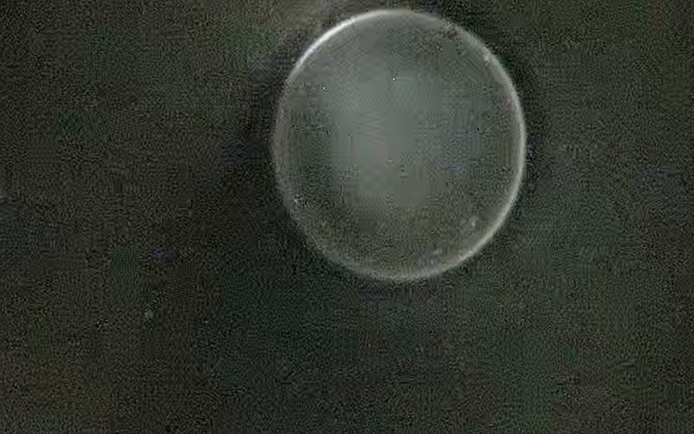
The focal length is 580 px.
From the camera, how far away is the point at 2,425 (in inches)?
2.31

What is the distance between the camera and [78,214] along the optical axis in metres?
0.075

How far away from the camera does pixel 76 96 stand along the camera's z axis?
74 millimetres

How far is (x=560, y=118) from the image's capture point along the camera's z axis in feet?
0.364

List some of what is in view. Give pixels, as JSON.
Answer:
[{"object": "black cup", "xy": [393, 144]}]

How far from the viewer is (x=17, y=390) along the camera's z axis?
0.061 metres

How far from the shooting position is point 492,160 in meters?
0.134

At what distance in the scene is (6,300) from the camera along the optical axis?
6.4 centimetres
